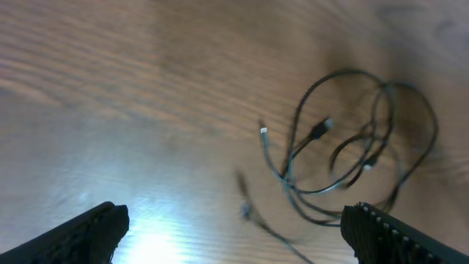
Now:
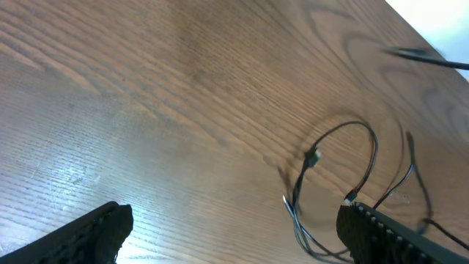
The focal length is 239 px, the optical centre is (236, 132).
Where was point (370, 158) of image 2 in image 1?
[384, 115]
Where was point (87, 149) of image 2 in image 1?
[63, 167]
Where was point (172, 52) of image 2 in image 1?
[131, 42]
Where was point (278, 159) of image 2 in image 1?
[278, 137]
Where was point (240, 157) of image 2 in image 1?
[234, 143]
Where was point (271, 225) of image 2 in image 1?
[285, 209]
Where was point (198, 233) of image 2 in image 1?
[205, 232]
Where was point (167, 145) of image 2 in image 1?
[150, 146]
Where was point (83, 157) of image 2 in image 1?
[61, 176]
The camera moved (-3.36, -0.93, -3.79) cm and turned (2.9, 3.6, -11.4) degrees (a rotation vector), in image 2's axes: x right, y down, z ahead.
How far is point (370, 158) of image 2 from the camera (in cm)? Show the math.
In image 1: (384, 115)
Lens distortion: small
Without the rotation = (384, 115) rotated by (-2.9, -3.6, 11.4) degrees = (363, 155)
Disparity in x = 363 − 370 = -7 px, too small to triangulate
Depth ≈ 46.2 cm
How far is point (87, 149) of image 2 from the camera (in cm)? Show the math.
In image 1: (63, 167)
Lens distortion: small
Without the rotation = (63, 167) rotated by (-2.9, -3.6, 11.4) degrees = (33, 143)
Disparity in x = 33 − 87 = -54 px
Pixels from centre = 33 − 236 = -203 px
Depth = (focal length × move right − pixels from centre × move ahead) / disparity = (239 × (-3.36) − (-203) × (-3.79)) / (-54) = (-803.04 − 769.37) / (-54) = -1572.41 / (-54) = 29.1 cm
